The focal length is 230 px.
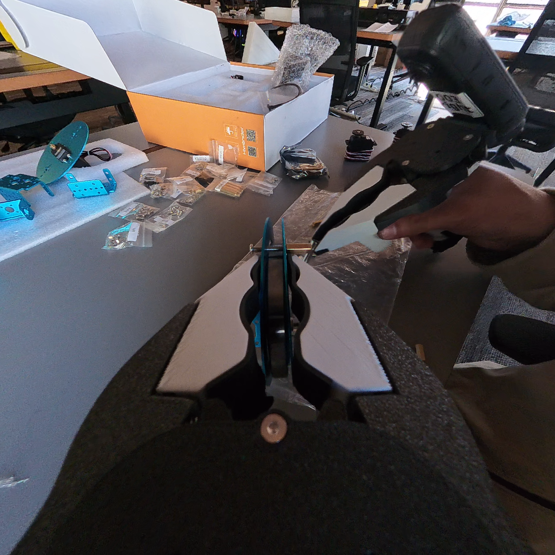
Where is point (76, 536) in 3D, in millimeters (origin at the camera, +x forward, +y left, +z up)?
(38, 33, -42)

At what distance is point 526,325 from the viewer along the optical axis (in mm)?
328

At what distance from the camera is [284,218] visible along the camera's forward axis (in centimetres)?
33.2

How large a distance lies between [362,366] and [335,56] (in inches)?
95.97

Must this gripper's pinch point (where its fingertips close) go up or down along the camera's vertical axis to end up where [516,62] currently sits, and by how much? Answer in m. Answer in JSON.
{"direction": "up", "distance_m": 1.227}

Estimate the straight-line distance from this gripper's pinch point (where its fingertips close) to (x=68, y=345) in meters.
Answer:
0.215

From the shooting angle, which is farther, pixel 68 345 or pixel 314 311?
pixel 68 345

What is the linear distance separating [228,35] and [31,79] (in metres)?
4.874

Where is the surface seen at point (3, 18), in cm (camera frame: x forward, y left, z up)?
(43.7, 51.3, 48.6)

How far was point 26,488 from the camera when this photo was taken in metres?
0.153

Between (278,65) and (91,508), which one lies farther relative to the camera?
(278,65)

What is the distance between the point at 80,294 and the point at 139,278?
58 mm

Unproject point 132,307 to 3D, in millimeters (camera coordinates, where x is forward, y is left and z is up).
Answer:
(240, 149, -31)

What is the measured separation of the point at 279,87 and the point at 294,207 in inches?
12.38

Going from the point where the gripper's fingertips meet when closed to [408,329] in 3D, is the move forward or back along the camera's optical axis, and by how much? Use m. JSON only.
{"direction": "forward", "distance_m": 0.077}

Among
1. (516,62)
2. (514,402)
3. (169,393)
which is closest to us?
(169,393)

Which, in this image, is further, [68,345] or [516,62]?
[516,62]

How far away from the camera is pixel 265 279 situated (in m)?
0.119

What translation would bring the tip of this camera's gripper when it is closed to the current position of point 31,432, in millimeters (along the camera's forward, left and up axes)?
(19, 181, -128)

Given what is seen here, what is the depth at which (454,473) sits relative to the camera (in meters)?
0.048

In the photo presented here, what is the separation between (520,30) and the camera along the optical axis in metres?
2.279

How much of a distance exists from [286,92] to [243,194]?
283mm

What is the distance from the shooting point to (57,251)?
0.286m

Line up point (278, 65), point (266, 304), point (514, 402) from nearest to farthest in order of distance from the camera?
1. point (266, 304)
2. point (514, 402)
3. point (278, 65)

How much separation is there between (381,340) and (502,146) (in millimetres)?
2429

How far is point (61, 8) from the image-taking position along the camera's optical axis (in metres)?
0.509

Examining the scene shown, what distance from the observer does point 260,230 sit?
32.0 cm
